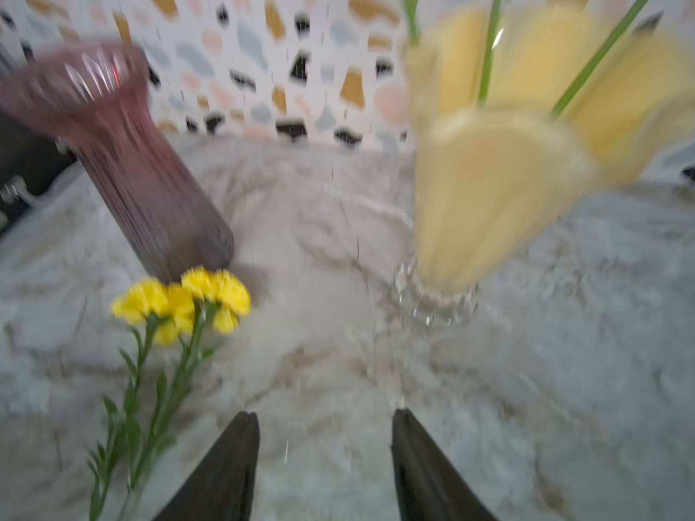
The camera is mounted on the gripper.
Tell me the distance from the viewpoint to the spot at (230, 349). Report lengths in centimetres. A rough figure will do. 30 centimetres
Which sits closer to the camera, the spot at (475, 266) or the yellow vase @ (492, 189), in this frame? the yellow vase @ (492, 189)
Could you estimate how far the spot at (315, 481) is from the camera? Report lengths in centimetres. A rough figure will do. 24 centimetres
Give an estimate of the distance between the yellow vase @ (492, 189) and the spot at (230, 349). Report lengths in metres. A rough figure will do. 0.27 metres
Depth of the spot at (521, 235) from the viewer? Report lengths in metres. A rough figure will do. 0.19 metres
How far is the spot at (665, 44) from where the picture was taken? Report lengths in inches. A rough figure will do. 6 inches
